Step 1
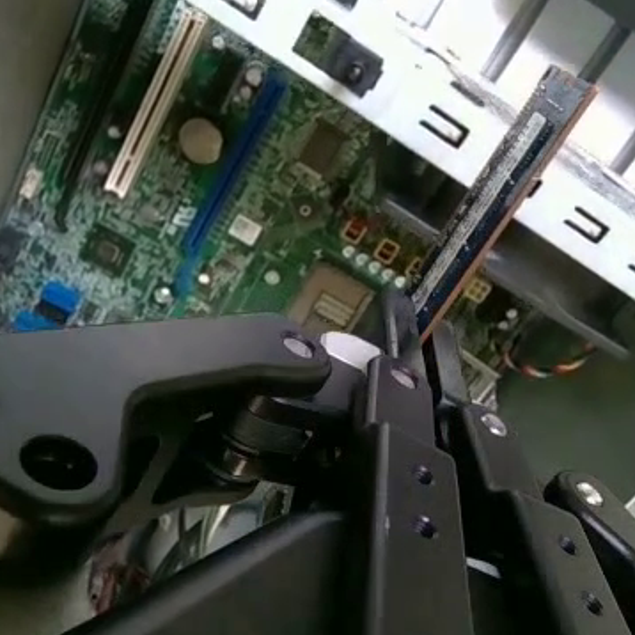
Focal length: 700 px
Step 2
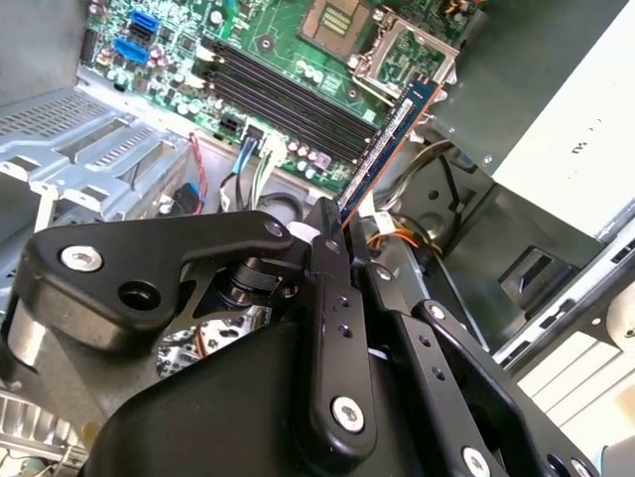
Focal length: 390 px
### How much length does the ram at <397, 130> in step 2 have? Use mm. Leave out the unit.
54

